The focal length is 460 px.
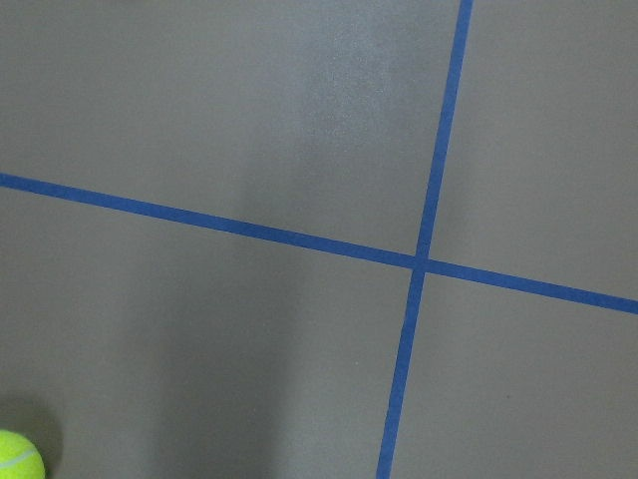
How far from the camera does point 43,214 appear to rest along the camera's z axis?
0.350 metres

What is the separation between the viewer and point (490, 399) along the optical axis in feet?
1.127

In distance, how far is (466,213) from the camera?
0.356 meters

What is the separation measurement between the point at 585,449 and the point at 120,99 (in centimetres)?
44.4

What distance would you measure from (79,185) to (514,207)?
33.7cm

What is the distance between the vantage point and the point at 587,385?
34.6 cm

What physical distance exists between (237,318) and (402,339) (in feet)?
0.409

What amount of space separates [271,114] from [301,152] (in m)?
0.038

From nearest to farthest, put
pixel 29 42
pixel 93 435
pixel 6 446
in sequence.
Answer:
pixel 6 446
pixel 93 435
pixel 29 42

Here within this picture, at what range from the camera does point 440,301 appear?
1.147ft

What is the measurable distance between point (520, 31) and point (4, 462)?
1.588 ft

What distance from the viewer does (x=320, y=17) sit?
0.369 metres

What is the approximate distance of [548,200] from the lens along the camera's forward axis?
1.177 ft

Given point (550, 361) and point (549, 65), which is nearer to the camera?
point (550, 361)

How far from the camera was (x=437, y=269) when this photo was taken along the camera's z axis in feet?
1.155

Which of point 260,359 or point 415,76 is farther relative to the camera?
point 415,76

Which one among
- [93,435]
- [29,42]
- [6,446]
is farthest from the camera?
[29,42]

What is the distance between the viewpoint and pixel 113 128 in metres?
0.357

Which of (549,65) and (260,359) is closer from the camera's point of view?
(260,359)

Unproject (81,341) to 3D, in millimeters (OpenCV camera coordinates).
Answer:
(-177, 77, 341)

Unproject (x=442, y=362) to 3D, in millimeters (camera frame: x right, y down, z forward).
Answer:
(92, 94, 345)

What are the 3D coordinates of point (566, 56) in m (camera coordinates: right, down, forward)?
(0.200, -0.147, 0.370)

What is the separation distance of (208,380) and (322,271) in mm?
116
